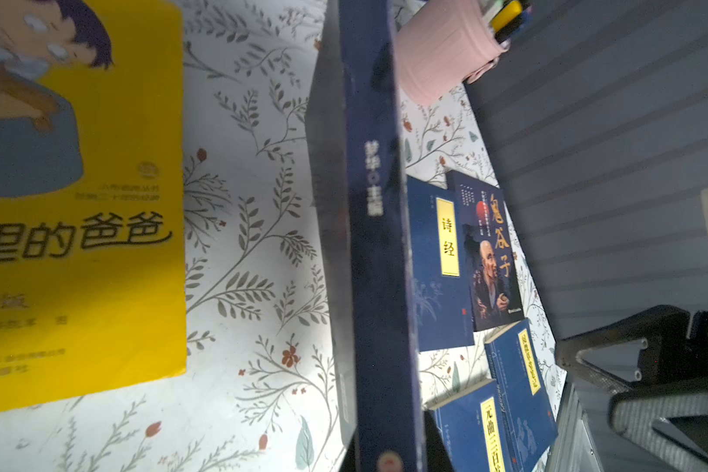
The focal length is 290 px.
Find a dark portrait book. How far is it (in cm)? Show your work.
Position in the image: (479, 199)
Edge pixels: (473, 177), (500, 325)
Apparent span = sqrt((500 - 473)^2 + (325 - 177)^2) = 150 px
Actual span: about 21.0 cm
Depth = focal length * actual span / apparent span = 290 * 21.0 / 150 = 40.6 cm
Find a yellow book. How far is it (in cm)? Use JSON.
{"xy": [82, 244], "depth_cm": 13.6}
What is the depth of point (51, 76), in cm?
14.0
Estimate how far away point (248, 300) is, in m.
0.199
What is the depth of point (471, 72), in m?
0.357
